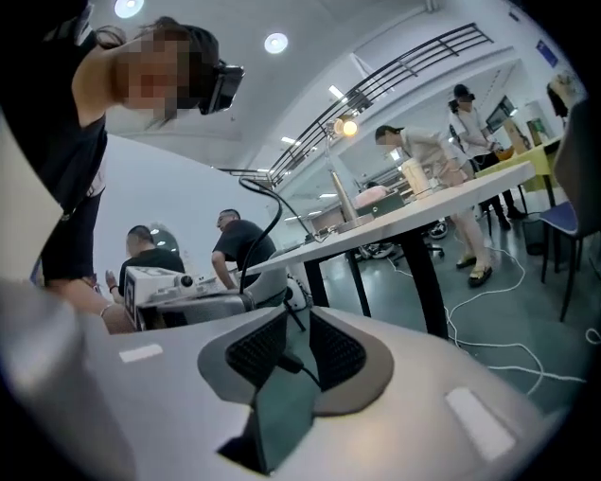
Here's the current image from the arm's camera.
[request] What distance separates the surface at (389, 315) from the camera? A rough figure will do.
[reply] About 0.9 m.
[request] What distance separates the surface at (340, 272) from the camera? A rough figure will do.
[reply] About 2.6 m.
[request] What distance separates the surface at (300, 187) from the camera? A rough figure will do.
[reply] About 4.2 m.
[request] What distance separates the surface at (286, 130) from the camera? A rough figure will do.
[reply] About 4.8 m.
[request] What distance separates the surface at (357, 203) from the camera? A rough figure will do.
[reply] About 0.7 m.
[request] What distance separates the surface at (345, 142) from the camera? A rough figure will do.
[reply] About 2.7 m.
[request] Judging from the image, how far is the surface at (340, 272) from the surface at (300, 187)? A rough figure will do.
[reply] About 2.8 m.
